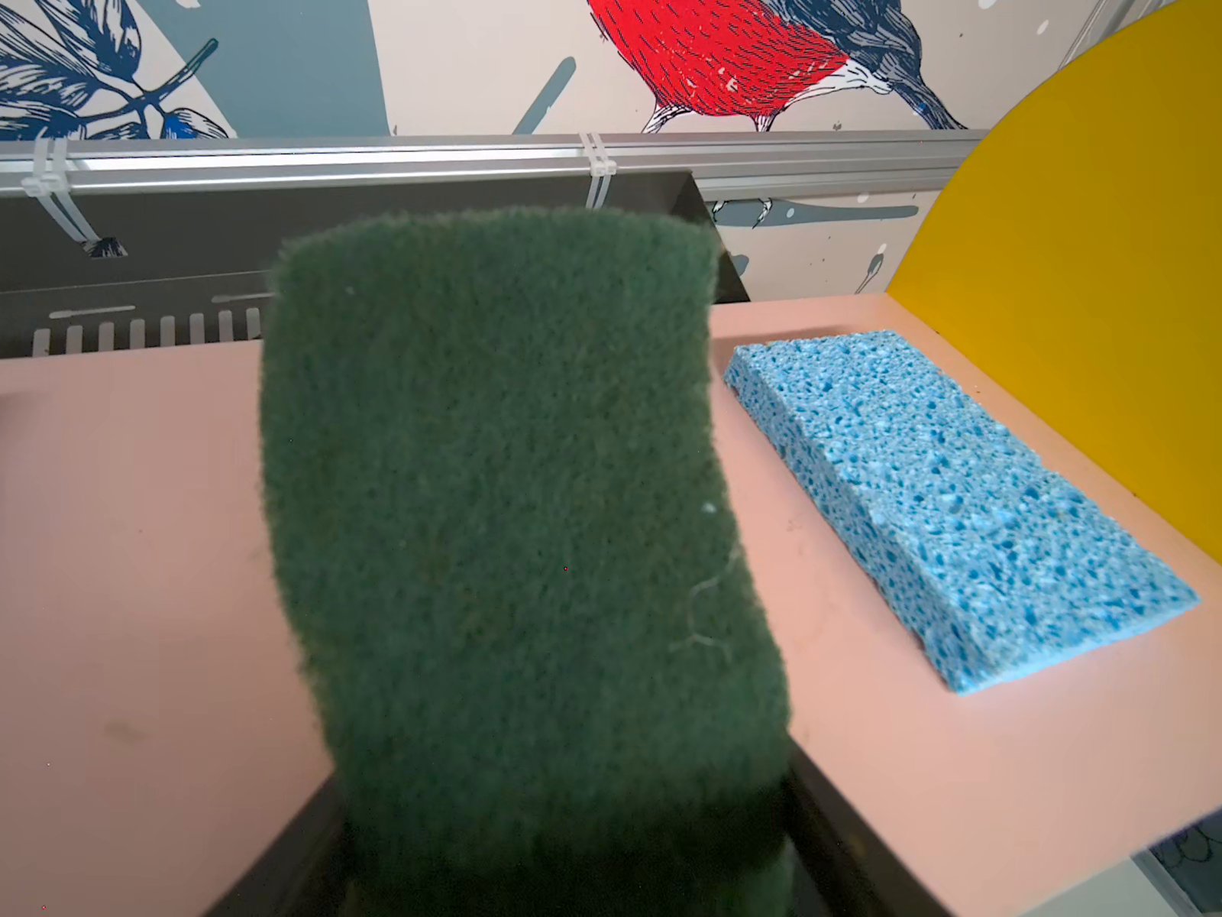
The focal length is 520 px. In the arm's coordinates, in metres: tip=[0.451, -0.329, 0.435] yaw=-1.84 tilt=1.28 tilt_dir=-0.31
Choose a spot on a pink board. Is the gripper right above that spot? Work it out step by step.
Pink board: at (103, 571)
Where the gripper would land: (563, 771)
Offset right in the image ≈ -0.113 m
Offset up in the image ≈ 0.037 m
Image right, in the arm's axes = (cos(yaw), sin(yaw)) = (cos(-1.84), sin(-1.84)) = (-0.266, -0.964)
Image up, in the arm's axes = (-sin(yaw), cos(yaw)) = (0.964, -0.266)
Move = offset right × image right + offset up × image up = -0.113 × (-0.266, -0.964) + 0.037 × (0.964, -0.266) = (0.066, 0.099) m
Goal = tip + move = (0.451, -0.329) + (0.066, 0.099) = (0.517, -0.230) m
Distance to move = √(0.066² + 0.099²) = 0.119 m
Lined up (within 0.02 m)? 0.119 ≥ 0.02, so no
